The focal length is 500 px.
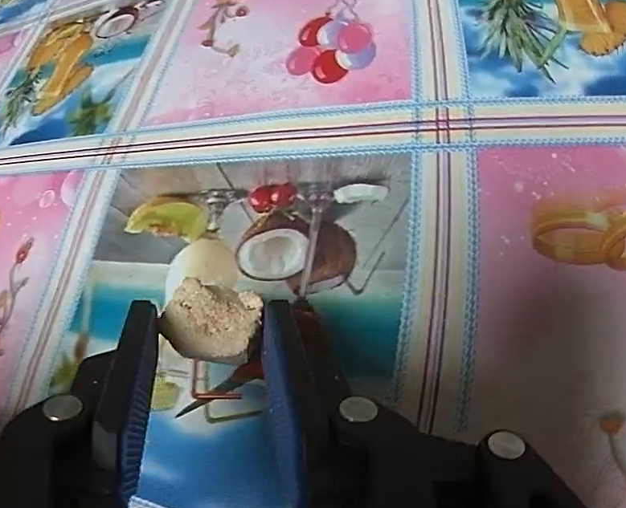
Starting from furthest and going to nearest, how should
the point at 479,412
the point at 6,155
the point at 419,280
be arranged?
1. the point at 6,155
2. the point at 419,280
3. the point at 479,412

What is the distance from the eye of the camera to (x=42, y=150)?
0.747ft

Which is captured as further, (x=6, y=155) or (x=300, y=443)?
(x=6, y=155)

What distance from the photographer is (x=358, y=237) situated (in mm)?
158

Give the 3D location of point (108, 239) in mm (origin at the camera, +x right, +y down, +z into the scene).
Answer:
(-81, -5, 187)

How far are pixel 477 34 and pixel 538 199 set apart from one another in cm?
8.0

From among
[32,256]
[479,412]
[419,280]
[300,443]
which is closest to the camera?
[300,443]

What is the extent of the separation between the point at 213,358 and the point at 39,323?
10.0 centimetres

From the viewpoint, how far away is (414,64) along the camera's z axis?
18.3cm

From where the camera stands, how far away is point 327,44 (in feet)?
0.664

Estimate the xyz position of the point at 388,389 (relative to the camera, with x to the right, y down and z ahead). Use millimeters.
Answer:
(22, 38, 134)

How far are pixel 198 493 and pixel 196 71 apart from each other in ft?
0.600

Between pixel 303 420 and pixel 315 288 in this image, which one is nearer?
pixel 303 420

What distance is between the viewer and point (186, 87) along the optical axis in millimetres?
216

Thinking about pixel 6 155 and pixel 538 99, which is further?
pixel 6 155

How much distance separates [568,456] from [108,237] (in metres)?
0.180

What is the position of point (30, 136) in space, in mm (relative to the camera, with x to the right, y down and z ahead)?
(-156, -64, 238)

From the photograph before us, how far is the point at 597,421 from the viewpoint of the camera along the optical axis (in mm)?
114

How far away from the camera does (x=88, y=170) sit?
0.685 feet

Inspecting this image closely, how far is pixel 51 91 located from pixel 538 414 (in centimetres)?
29.1

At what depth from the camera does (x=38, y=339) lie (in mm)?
174

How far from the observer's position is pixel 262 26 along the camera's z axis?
22.1cm

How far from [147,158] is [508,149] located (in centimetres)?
14.6
